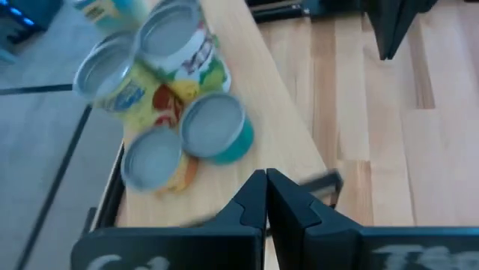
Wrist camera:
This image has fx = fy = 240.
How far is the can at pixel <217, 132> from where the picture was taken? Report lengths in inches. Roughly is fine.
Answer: 9 inches.
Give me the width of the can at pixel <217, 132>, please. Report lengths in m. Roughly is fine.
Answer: 0.06 metres.
